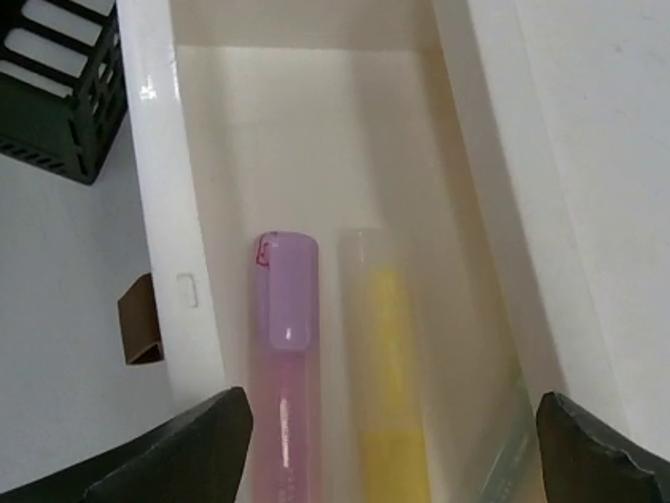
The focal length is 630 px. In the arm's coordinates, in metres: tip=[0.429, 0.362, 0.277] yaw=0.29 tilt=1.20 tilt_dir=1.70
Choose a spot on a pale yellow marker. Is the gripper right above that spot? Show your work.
Pale yellow marker: pixel (377, 319)
Going straight down, the gripper lands at: (310, 440)
Gap right in the picture ≈ 0.021 m
Gap up in the picture ≈ 0.046 m
Picture right, in the arm's axes = (cos(yaw), sin(yaw)) = (cos(0.29), sin(0.29)) = (0.958, 0.286)
Picture up, in the arm's axes = (-sin(yaw), cos(yaw)) = (-0.286, 0.958)
Move = gap right × picture right + gap up × picture up = 0.021 × (0.958, 0.286) + 0.046 × (-0.286, 0.958) = (0.007, 0.050) m
New position = tip + move = (0.429, 0.362) + (0.007, 0.050) = (0.436, 0.412) m
Distance to move = √(0.007² + 0.050²) = 0.050 m
Lined up (within 0.02 m)? 0.050 ≥ 0.02, so no
